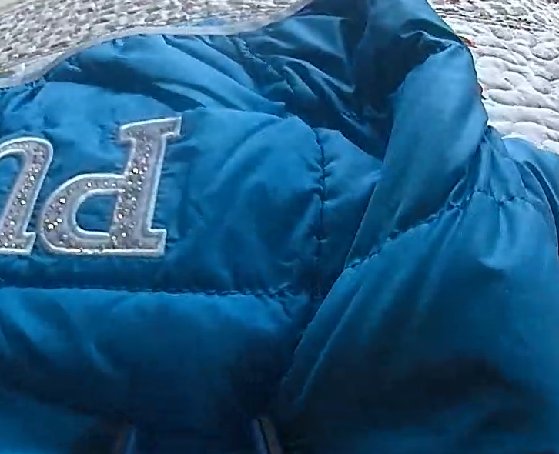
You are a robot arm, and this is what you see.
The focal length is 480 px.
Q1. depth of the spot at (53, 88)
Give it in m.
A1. Approximately 0.181 m.

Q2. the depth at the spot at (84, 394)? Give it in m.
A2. It's about 0.105 m away.

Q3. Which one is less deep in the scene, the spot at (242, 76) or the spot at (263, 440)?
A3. The spot at (263, 440), I think.

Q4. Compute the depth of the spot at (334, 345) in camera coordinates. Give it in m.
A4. That's 0.098 m.

